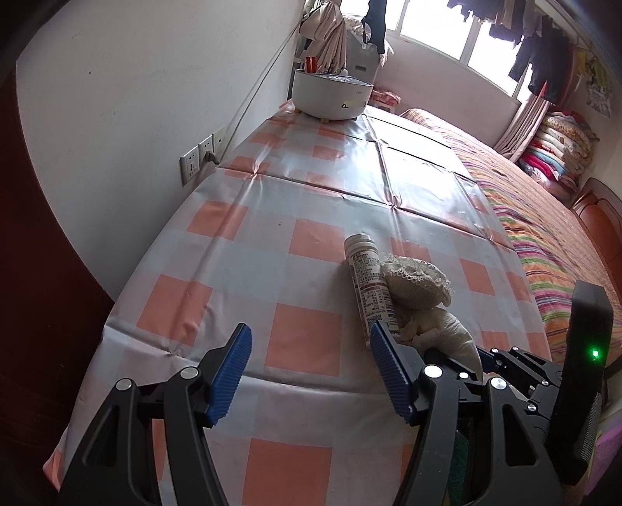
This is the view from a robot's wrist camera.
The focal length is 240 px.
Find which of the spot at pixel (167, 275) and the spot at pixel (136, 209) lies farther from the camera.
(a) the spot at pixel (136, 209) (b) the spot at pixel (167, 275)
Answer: a
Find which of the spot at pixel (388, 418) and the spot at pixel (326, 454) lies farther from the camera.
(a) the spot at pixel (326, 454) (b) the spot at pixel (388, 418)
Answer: b
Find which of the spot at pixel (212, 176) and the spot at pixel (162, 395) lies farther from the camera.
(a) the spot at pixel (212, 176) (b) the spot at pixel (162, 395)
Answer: a
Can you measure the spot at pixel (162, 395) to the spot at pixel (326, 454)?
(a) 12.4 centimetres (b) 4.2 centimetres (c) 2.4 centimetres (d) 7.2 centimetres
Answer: a
